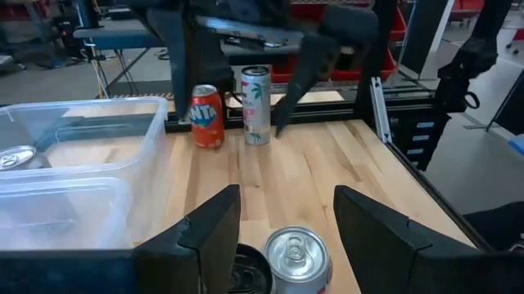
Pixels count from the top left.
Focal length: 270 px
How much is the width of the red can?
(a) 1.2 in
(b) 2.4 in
b
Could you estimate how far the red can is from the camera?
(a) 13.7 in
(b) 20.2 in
b
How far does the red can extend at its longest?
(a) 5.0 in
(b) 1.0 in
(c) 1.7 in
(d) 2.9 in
a
